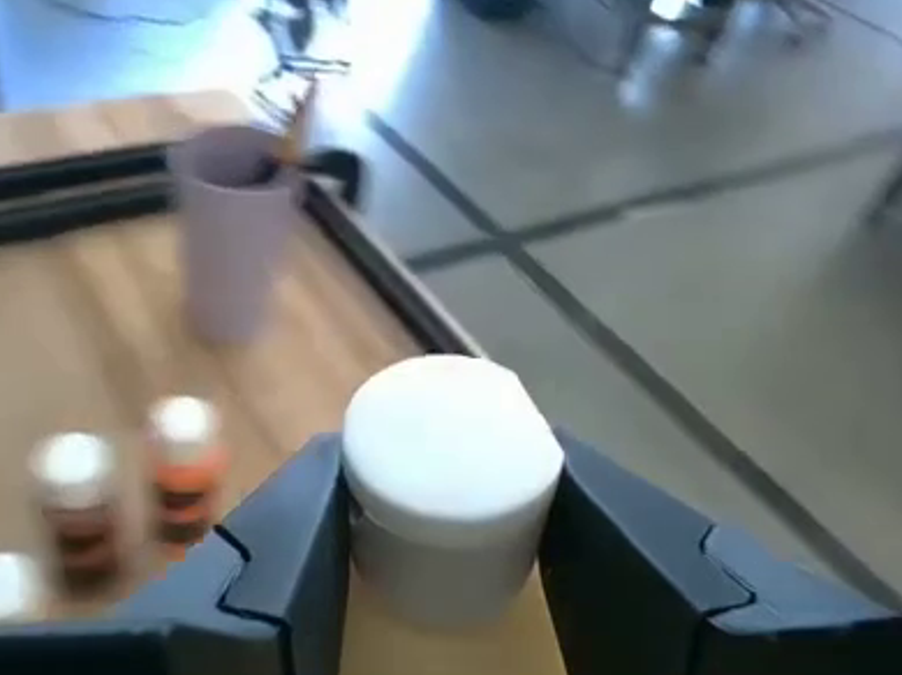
Real-world size check: is the purple cup or the white cap located at (x=445, y=470) larger?
=> The purple cup
Answer right or left: where is the white cap located at (x=445, y=470) relative to the purple cup in the photo?
=> Right
I need the image direction: is the purple cup up or down from the white cap located at (x=445, y=470) in this shot?
=> Up
Suppose the purple cup doesn't move. Would the white cap located at (x=445, y=470) have to travel farther from the camera or closer to the camera to reach it?
=> Farther
